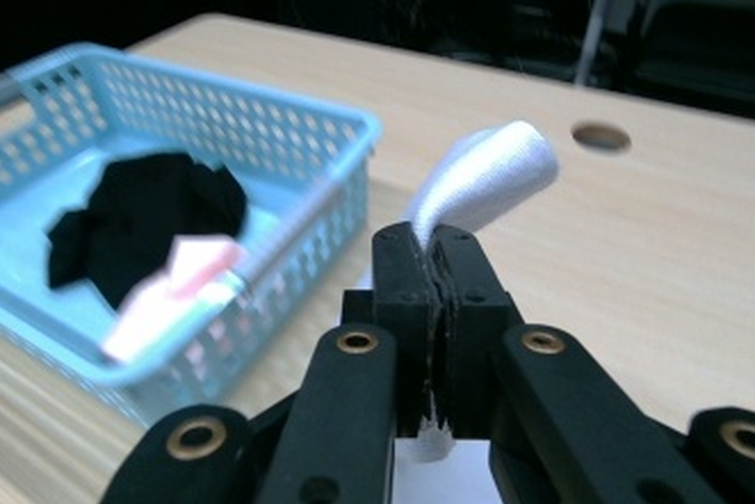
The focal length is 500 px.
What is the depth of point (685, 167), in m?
0.401
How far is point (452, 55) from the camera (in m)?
1.925
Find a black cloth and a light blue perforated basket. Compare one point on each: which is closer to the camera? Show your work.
Black cloth: pixel (163, 197), depth: about 35.2 cm
Light blue perforated basket: pixel (119, 106), depth: about 43.2 cm
Comparison: 35.2 < 43.2
Closer to the camera: black cloth
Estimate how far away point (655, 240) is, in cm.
34.2
